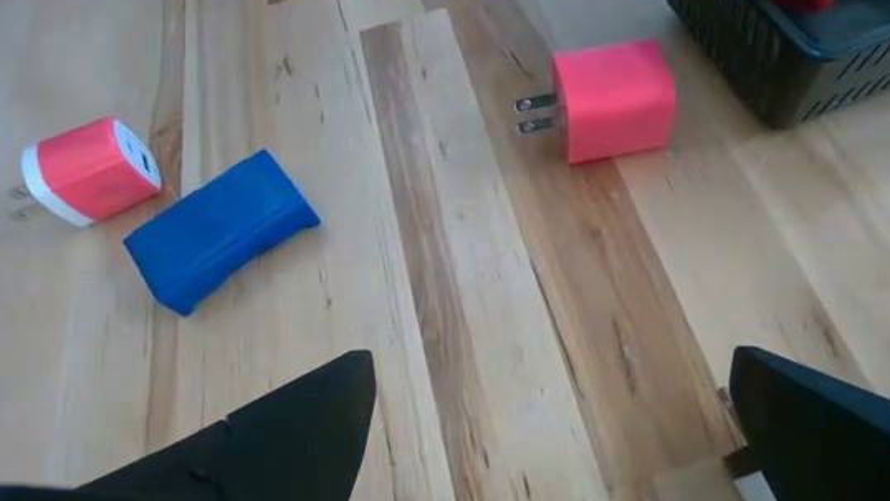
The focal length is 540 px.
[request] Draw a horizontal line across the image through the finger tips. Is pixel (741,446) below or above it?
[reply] In the image, pixel (741,446) is below the finger tips.
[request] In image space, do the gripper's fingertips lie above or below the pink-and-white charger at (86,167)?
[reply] In the picture, the gripper's fingertips are below the pink-and-white charger at (86,167).
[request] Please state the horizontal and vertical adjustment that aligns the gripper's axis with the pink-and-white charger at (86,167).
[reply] The gripper should go 6.9 in left and 0.9 in up.
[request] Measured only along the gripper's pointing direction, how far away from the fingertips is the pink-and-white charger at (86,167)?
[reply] 4.3 in along the approach axis.
